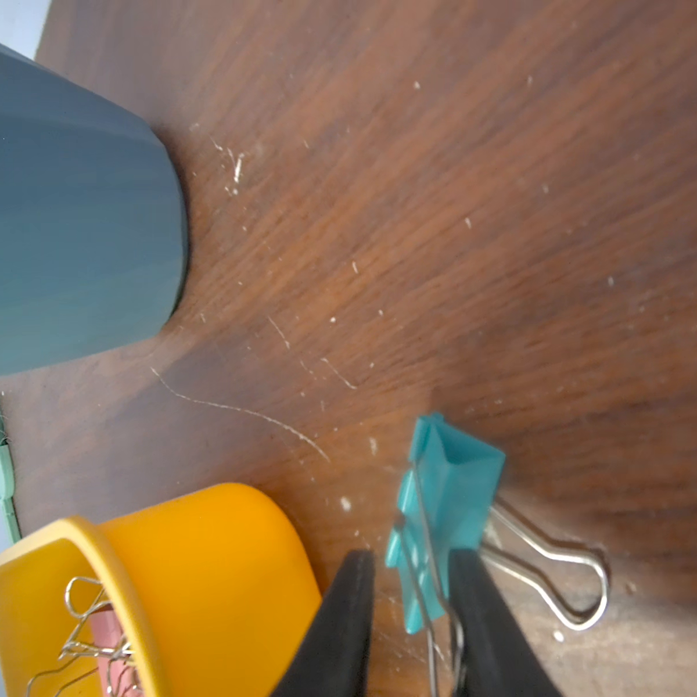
Q1. Would the gripper have to move left or right to meet the blue clip near x=458, y=466?
A1. right

Q2. From the camera's perspective on the wrist, up or down to point at the blue clip near x=458, y=466?
A2. up

